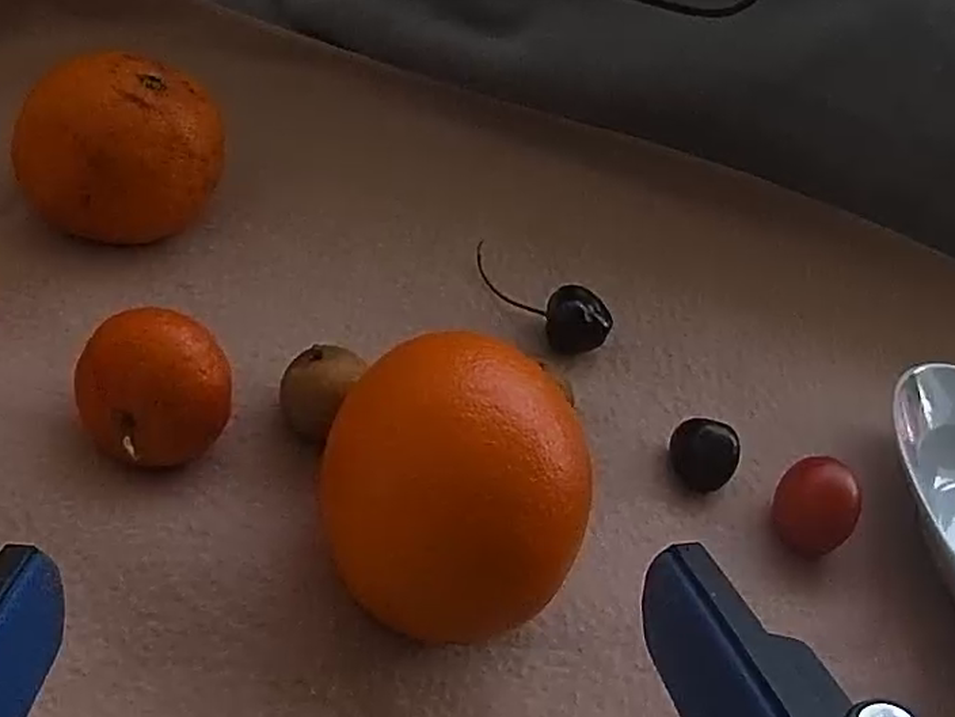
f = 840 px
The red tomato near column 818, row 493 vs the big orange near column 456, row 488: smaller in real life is the red tomato.
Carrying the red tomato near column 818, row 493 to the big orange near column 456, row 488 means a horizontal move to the left in the frame.
